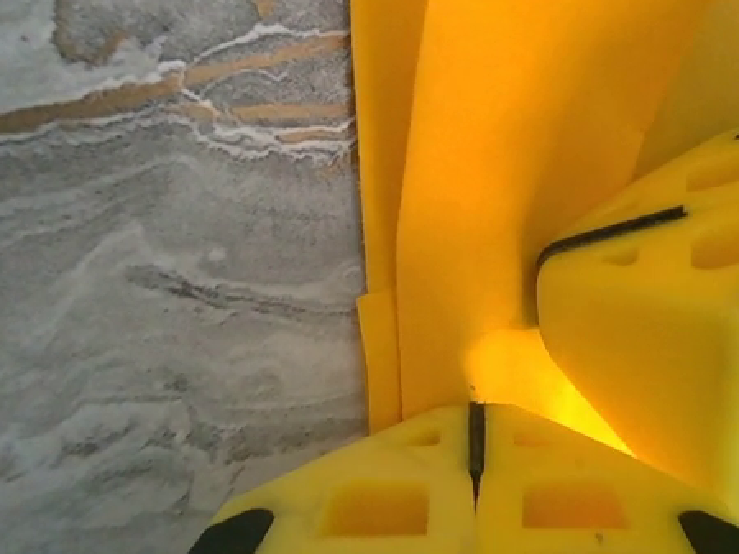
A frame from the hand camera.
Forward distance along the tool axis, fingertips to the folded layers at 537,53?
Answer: 22 millimeters
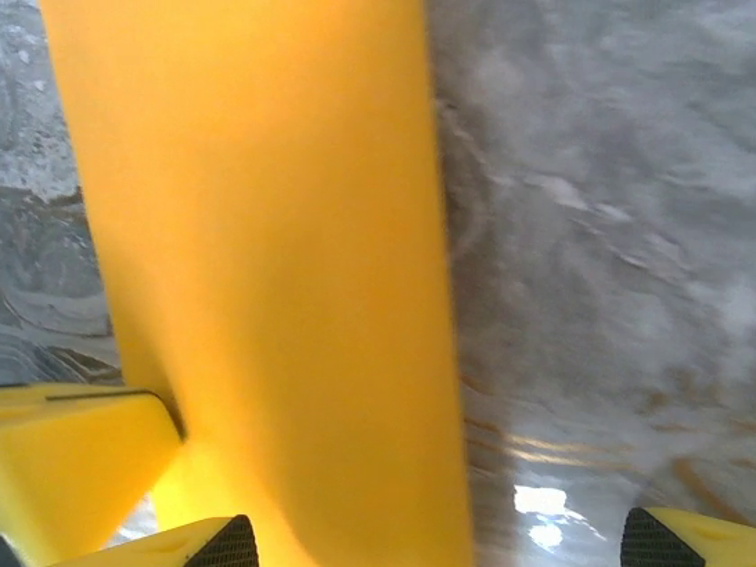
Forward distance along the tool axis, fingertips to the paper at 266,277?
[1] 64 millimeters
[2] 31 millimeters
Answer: [2] 31 millimeters
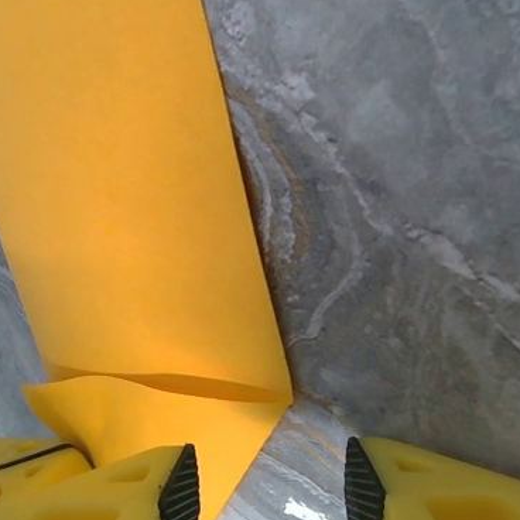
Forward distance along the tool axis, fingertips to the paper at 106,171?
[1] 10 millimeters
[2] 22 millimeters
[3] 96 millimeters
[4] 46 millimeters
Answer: [4] 46 millimeters
